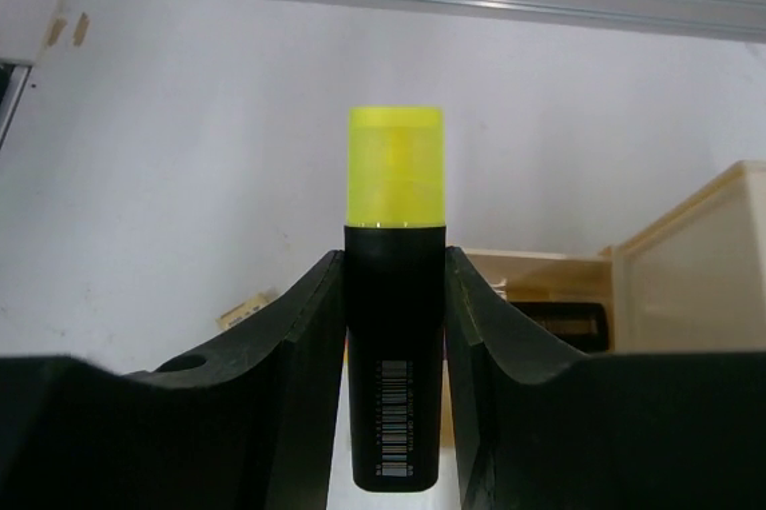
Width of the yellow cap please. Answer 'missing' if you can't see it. 1.0 inches
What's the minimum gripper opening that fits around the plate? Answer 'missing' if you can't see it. missing
